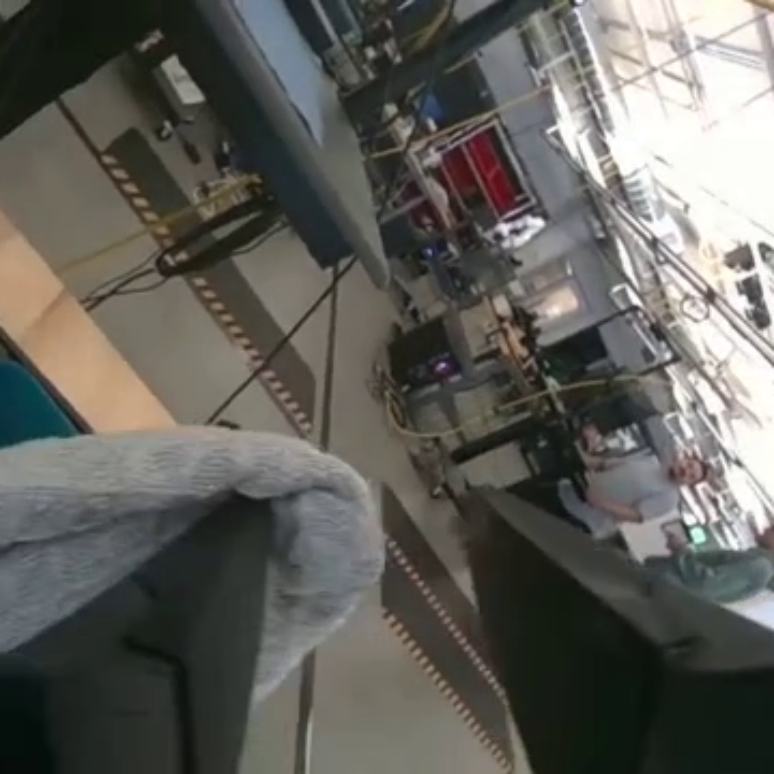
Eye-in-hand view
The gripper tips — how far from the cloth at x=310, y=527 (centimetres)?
1.2

